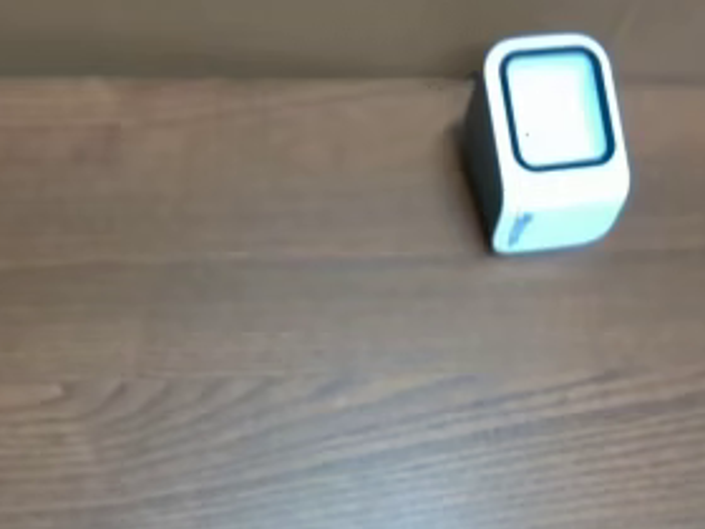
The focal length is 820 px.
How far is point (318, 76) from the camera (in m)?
0.64
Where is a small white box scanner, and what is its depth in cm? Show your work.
Pixel: (542, 132)
Edges: (528, 36), (558, 248)
Apparent size = sqrt((558 - 528)^2 + (248 - 36)^2) = 214 px
Real size: about 14.3 cm
Depth = focal length * real size / apparent size = 820 * 14.3 / 214 = 54.8 cm
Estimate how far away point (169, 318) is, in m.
0.55
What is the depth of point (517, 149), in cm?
53.4
